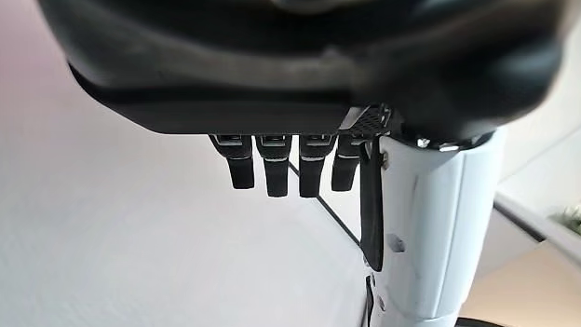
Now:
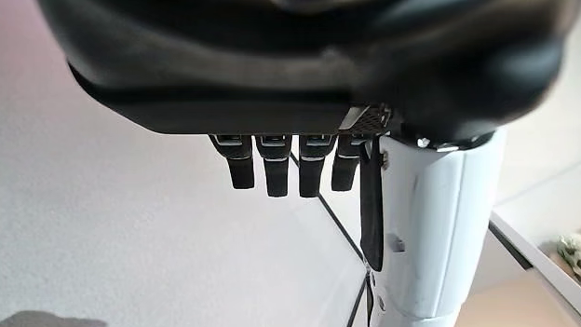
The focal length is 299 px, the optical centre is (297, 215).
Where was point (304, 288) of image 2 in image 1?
[311, 288]
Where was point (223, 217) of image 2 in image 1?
[222, 222]
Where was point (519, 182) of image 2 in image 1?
[517, 158]
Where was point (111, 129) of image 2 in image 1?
[97, 141]
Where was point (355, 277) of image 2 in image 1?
[362, 272]
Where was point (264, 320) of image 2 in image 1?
[275, 324]
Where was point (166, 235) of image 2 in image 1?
[164, 244]
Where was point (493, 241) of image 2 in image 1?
[501, 219]
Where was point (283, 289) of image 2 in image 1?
[290, 290]
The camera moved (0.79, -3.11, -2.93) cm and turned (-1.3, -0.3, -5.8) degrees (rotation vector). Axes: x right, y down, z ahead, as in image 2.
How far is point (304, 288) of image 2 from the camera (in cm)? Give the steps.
Same point in image 1: (311, 288)
Lens distortion: small
With the camera's turn undone = (311, 288) rotated by (1.3, 0.3, 5.8) degrees = (305, 282)
Shift in y = 282 - 288 = -6 px, too small to triangulate
Estimated depth ≈ 122.9 cm
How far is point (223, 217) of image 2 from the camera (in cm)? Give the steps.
Same point in image 1: (222, 222)
Lens distortion: small
With the camera's turn undone = (222, 222) rotated by (1.3, 0.3, 5.8) degrees = (224, 208)
Shift in y = 208 - 217 = -9 px, too small to triangulate
Estimated depth ≈ 106.2 cm
